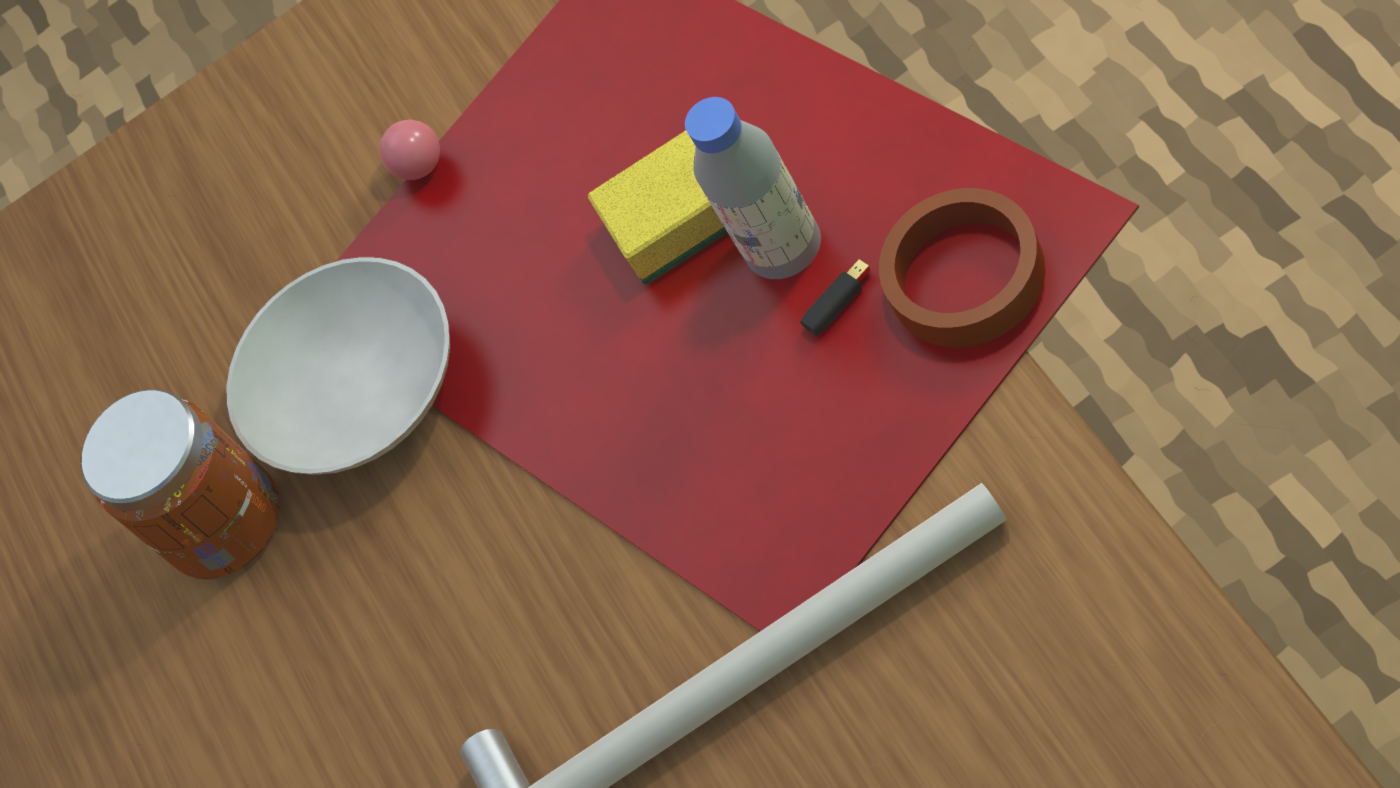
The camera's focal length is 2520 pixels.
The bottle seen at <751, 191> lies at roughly 1.46 m from the camera.
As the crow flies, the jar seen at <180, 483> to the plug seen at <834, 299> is 0.40 m.
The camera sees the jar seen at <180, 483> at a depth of 1.50 m.
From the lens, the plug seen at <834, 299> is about 1.51 m away.
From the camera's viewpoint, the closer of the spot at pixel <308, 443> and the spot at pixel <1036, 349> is the spot at pixel <308, 443>.
